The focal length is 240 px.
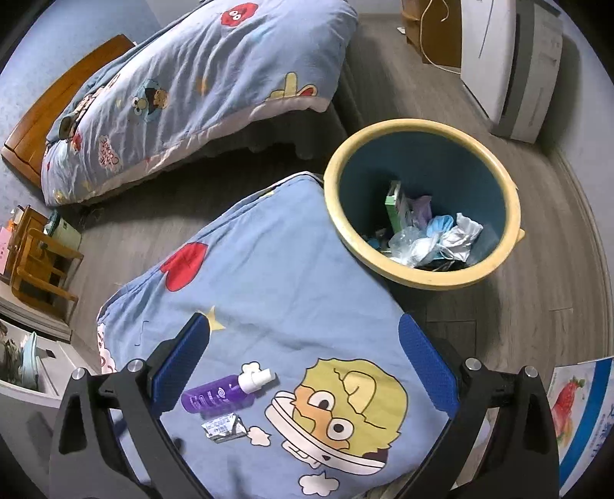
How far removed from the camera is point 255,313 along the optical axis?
0.889ft

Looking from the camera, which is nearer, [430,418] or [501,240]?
[430,418]

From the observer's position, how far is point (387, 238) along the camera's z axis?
45.3 centimetres

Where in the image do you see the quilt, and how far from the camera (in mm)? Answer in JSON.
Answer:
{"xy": [276, 276], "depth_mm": 283}

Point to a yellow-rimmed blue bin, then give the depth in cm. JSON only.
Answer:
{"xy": [422, 200], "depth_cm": 41.6}

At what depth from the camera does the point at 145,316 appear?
1.014 feet

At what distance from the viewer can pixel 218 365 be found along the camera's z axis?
0.257 meters

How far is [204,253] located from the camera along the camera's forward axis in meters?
0.325

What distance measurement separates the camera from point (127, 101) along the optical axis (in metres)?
0.417

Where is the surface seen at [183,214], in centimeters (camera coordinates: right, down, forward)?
(-42.0, -13.0, 74.1)

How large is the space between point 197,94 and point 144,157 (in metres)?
0.306

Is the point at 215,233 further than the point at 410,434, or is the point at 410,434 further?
the point at 215,233

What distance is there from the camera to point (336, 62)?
0.256 m

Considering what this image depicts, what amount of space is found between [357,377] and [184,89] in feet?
1.980

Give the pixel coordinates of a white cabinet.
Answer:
(510,65)

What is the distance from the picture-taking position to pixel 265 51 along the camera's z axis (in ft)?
0.827

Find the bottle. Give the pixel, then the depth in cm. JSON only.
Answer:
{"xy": [222, 393], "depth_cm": 21.6}

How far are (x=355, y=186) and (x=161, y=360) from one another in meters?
0.342

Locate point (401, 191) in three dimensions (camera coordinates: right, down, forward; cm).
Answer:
(17.7, -10.9, 39.3)

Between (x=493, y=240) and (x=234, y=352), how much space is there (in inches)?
14.42

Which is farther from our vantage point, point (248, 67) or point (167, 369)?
point (248, 67)

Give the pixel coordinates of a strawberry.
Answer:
[565,400]
